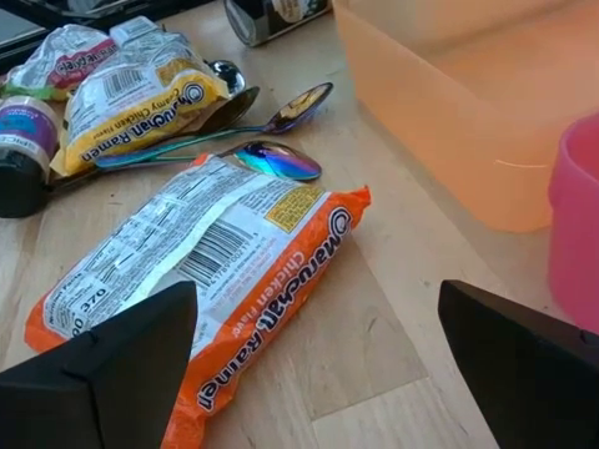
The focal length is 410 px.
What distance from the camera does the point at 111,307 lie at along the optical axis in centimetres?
15.9

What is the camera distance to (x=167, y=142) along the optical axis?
0.973ft

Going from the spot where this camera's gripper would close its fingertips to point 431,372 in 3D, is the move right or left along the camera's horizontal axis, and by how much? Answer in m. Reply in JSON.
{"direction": "right", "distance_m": 0.044}

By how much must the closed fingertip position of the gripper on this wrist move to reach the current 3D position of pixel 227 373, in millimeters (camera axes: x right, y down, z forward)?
(-31, 36, 37)

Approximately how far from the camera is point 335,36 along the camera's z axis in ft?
1.240

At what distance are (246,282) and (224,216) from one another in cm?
3.5

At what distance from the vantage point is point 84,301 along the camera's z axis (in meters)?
0.167

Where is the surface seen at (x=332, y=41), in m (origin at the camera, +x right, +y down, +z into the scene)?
(0.030, -0.167, 0.371)

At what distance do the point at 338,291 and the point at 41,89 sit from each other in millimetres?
376

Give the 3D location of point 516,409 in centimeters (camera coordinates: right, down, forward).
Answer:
(4.2, 3.6, 7.9)

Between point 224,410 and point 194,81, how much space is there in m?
0.221

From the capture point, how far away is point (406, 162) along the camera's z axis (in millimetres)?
236

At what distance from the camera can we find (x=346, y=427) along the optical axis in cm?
14.4

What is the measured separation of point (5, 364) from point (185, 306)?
16.2 cm

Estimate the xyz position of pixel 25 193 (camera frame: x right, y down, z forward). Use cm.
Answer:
(-18.8, -2.1, 26.5)

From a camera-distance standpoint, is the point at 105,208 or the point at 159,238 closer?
the point at 159,238

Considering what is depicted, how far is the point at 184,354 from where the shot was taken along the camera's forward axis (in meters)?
0.094

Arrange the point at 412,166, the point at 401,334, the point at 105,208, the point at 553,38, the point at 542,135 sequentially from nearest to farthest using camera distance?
the point at 542,135 < the point at 401,334 < the point at 412,166 < the point at 105,208 < the point at 553,38

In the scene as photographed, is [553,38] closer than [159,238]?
No

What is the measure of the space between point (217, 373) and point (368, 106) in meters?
0.204

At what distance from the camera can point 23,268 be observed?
0.785 ft

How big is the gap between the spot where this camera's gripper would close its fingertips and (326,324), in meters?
0.069

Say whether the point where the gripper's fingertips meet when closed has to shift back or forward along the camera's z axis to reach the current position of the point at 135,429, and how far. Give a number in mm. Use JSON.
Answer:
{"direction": "back", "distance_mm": 39}

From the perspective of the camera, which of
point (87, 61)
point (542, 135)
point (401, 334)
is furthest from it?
point (87, 61)

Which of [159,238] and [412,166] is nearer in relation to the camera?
[159,238]

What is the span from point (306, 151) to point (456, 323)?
18.1 cm

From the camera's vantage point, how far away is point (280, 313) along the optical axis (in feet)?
0.542
